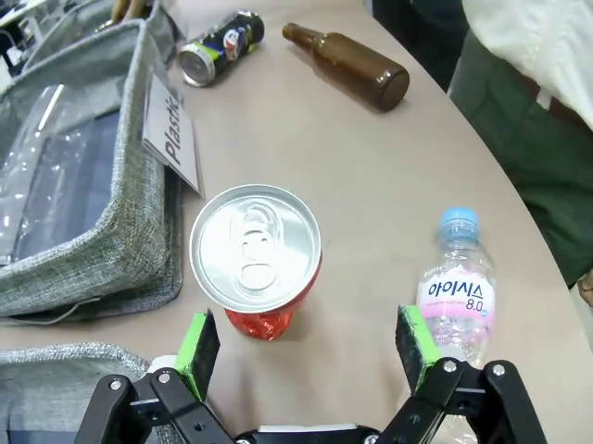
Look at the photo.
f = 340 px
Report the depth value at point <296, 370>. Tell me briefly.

The z-distance from the camera to point <296, 370> is 8.3in.

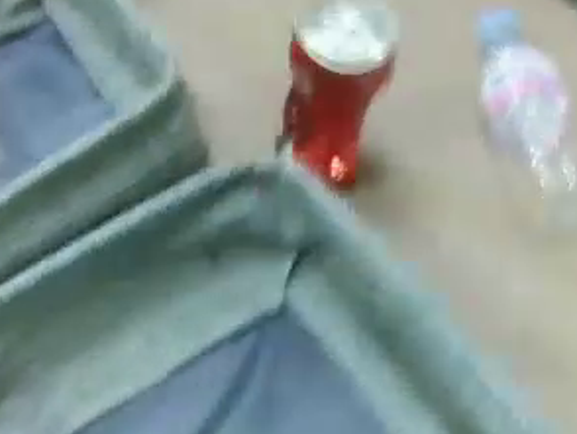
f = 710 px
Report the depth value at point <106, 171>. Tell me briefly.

The z-distance from the camera to point <106, 171> is 14.4in.

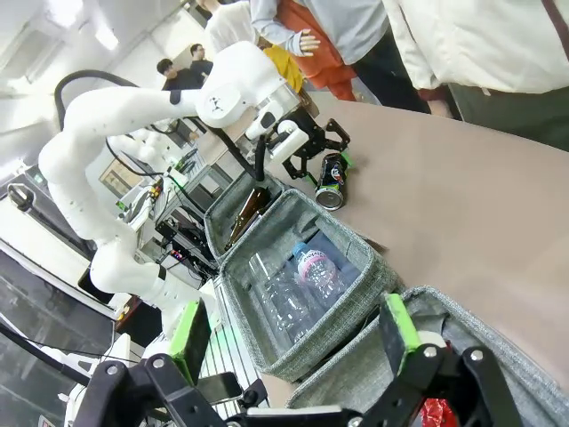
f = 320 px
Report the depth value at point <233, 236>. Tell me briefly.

The z-distance from the camera to point <233, 236> is 31.9in.

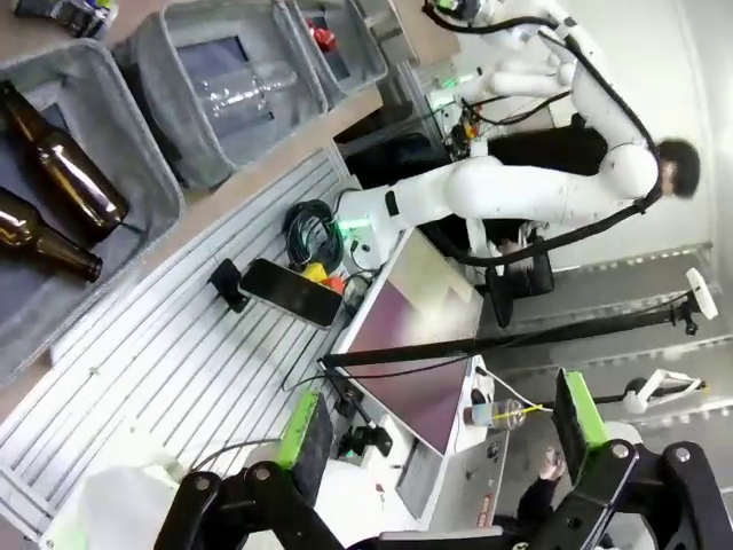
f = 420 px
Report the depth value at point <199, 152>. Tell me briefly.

The z-distance from the camera to point <199, 152> is 16.2in.

